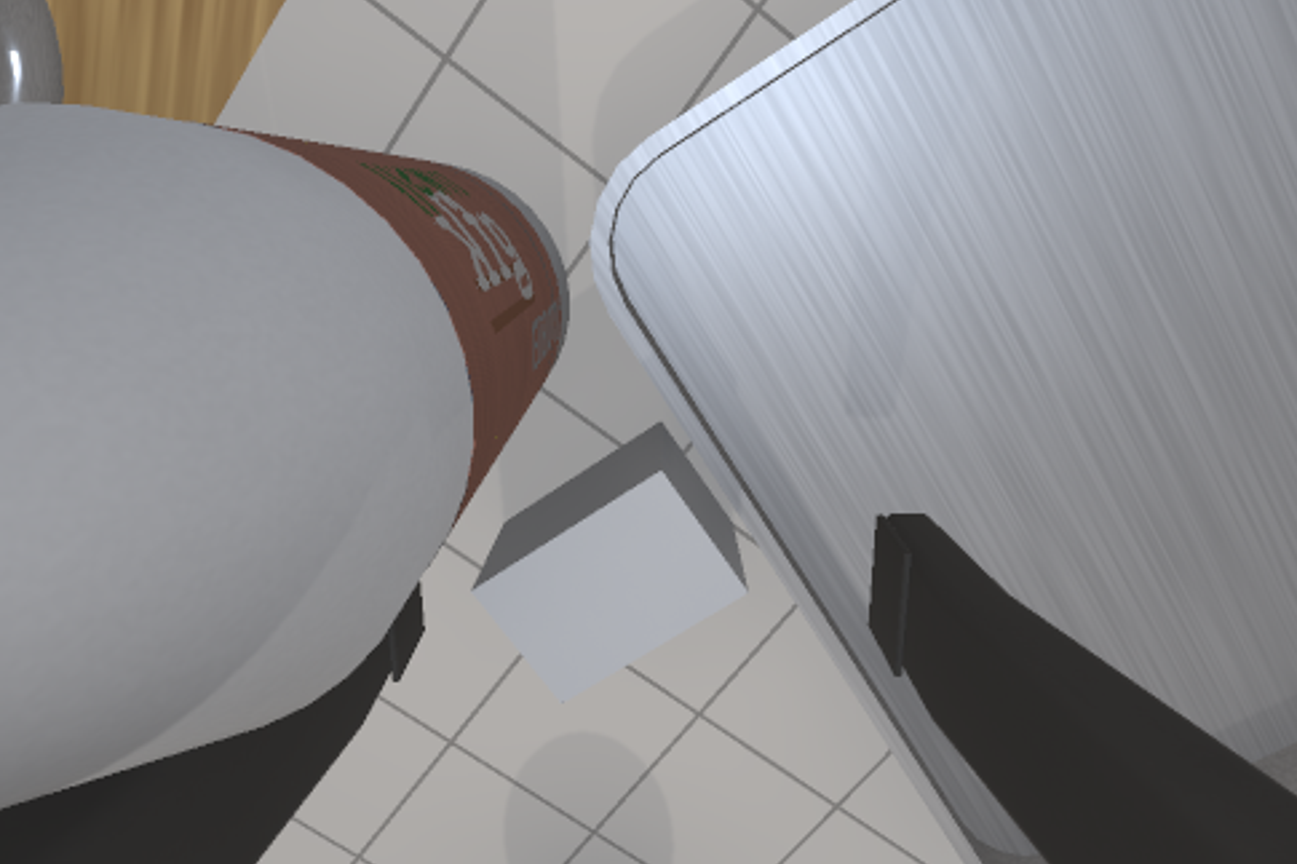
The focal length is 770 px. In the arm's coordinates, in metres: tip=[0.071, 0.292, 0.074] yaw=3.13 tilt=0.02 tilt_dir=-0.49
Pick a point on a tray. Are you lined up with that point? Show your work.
Tray: pixel (1119, 316)
Going straight down, the gripper lands at: (648, 506)
Error right in the picture ≈ 0.099 m
Error up in the picture ≈ 0.043 m
Picture right, in the arm's axes = (cos(yaw), sin(yaw)) = (cos(3.13), sin(3.13)) = (-1.000, 0.012)
Picture up, in the arm's axes = (-sin(yaw), cos(yaw)) = (-0.012, -1.000)
Move = error right * picture right + error up * picture up = 0.099 * (-1.000, 0.012) + 0.043 * (-0.012, -1.000) = (-0.100, -0.042) m
Goal = tip + move = (0.071, 0.292) + (-0.100, -0.042) = (-0.029, 0.250) m
Distance to move = sqrt((-0.100)^2 + (-0.042)^2) = 0.108 m
Lined up (within 0.02 m)? 0.108 >= 0.02, so no
